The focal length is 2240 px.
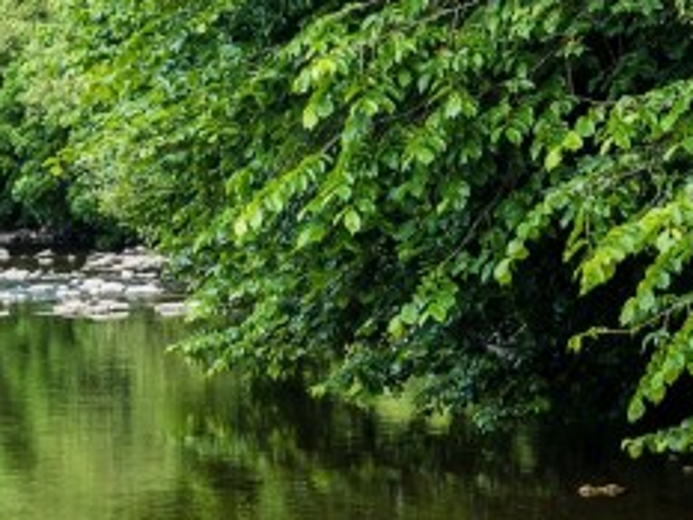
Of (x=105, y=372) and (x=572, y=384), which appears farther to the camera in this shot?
(x=105, y=372)

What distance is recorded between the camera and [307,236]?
657 inches

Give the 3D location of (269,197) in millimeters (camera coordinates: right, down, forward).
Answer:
(-569, -457, 16564)

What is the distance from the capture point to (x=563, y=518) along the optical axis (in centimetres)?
1671

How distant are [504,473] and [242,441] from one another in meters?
4.26

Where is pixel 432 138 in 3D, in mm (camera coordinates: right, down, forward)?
(617, -866, 16014)

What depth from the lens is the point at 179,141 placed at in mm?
20163

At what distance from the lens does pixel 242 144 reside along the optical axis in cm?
1963

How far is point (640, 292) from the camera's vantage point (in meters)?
14.7

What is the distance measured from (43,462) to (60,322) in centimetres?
1560

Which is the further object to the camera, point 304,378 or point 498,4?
point 304,378

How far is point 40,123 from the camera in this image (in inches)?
1945

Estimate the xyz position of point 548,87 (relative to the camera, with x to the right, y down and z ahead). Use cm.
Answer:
(148, -126, 1646)

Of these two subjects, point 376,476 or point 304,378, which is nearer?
point 376,476

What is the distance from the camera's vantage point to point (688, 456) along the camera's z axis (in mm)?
19242

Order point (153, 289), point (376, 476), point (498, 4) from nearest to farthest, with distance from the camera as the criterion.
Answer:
1. point (498, 4)
2. point (376, 476)
3. point (153, 289)

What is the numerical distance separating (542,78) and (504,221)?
3.66 feet

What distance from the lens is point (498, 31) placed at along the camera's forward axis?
52.6 ft

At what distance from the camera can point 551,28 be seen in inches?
621

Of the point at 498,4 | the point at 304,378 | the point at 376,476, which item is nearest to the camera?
the point at 498,4

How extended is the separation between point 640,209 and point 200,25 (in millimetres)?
4870

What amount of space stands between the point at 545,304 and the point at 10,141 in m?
34.9

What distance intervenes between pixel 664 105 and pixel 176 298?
2594 centimetres
